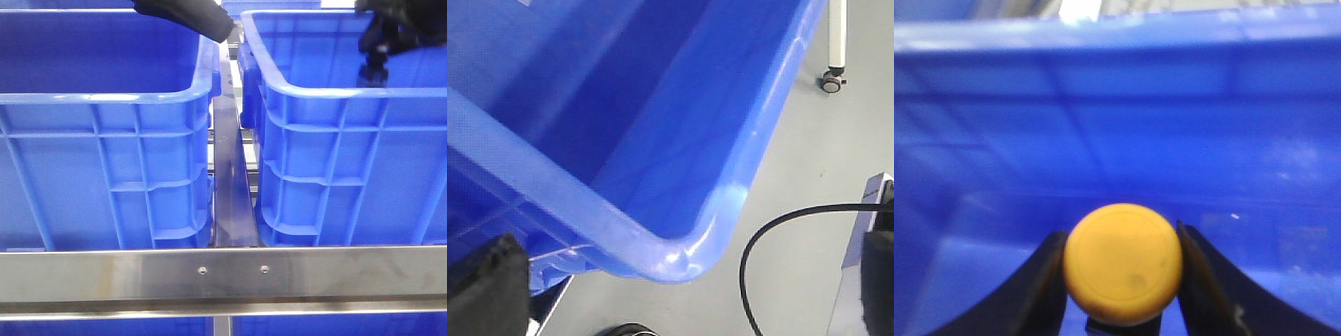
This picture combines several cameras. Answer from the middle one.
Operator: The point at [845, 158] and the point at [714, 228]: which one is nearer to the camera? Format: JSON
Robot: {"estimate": "point at [714, 228]"}
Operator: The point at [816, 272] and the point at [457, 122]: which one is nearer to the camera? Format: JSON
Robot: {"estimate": "point at [457, 122]"}
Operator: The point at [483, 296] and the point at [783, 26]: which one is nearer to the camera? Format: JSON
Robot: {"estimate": "point at [483, 296]"}
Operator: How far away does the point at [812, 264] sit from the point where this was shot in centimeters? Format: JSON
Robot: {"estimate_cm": 140.7}
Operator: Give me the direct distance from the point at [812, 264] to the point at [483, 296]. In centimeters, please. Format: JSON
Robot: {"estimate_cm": 140.7}
